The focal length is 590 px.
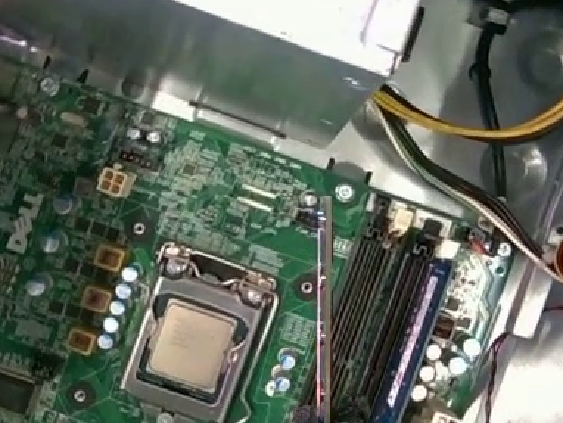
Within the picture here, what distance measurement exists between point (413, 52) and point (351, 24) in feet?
0.542

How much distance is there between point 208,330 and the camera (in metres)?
0.243

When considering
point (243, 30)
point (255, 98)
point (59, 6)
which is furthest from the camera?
point (255, 98)

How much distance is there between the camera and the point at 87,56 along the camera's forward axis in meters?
0.229

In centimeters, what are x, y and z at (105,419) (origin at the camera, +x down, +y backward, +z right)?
(8.8, -25.0, -7.5)

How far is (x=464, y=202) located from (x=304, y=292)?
0.255 ft

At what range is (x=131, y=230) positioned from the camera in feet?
0.818

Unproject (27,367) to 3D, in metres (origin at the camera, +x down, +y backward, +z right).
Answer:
(0.066, -0.249, -0.108)

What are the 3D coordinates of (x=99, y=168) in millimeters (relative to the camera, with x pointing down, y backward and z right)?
(-18, -249, -77)

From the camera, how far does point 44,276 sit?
0.248 metres

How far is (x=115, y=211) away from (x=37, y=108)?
5.5cm

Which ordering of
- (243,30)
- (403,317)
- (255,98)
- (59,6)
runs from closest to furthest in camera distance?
(243,30) → (59,6) → (255,98) → (403,317)

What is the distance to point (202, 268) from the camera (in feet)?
0.815

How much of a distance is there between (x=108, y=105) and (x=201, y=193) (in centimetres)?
5.5

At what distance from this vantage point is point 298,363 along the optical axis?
0.250 metres

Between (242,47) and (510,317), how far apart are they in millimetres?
193

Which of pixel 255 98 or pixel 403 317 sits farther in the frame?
pixel 403 317

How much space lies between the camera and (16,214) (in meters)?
0.249

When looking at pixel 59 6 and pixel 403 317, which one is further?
pixel 403 317

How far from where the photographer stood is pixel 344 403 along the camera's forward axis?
0.245m

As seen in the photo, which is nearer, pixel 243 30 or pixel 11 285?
pixel 243 30

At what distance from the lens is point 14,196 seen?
249 mm

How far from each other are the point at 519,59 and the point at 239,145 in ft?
0.435
